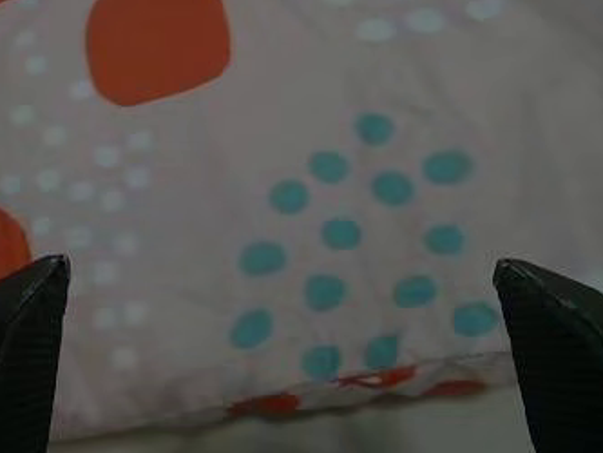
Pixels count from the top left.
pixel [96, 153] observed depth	273 millimeters
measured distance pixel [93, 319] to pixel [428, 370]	124 millimeters
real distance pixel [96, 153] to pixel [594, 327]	216 millimeters
